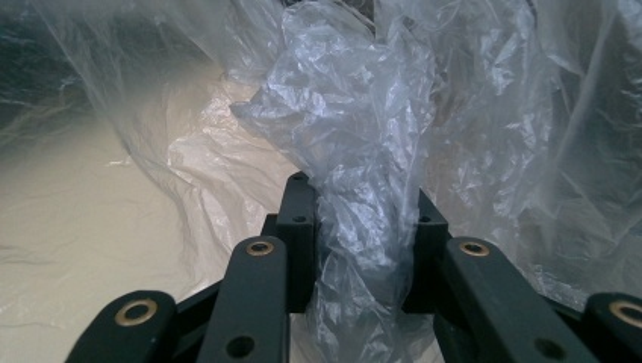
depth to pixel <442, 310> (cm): 7.8
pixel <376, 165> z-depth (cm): 9.0
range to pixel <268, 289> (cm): 6.3
